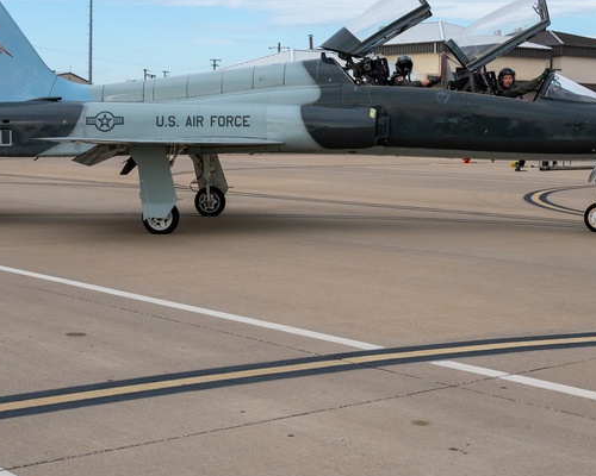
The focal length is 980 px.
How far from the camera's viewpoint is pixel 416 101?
1361 centimetres

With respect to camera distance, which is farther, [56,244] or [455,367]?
[56,244]

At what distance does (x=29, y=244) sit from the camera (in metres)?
12.6

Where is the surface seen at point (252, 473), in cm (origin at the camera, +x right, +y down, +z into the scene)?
(-20, 105, 450)

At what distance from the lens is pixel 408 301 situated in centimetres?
869

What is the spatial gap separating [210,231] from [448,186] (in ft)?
34.8

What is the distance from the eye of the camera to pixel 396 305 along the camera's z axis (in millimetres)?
8522

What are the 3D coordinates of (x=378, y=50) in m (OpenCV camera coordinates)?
(1.19, -2.79, 14.36)

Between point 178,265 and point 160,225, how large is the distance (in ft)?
9.06

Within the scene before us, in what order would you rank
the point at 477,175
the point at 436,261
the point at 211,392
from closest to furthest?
the point at 211,392
the point at 436,261
the point at 477,175

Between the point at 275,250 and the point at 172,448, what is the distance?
23.7 ft

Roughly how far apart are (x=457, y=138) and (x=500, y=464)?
9.37 meters

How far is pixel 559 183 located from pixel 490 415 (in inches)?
823

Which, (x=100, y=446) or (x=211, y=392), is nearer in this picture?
(x=100, y=446)

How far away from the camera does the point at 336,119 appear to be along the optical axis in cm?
1358

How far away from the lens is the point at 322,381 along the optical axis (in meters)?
6.03

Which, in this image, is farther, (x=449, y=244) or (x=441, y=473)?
(x=449, y=244)

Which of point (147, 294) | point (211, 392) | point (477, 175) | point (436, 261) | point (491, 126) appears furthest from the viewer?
point (477, 175)

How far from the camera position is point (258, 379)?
6079mm

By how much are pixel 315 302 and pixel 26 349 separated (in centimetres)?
262

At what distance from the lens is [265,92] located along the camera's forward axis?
1425cm

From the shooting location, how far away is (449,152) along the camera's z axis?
45.5 ft

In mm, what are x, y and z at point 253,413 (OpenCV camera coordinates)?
(-235, 940, 5378)
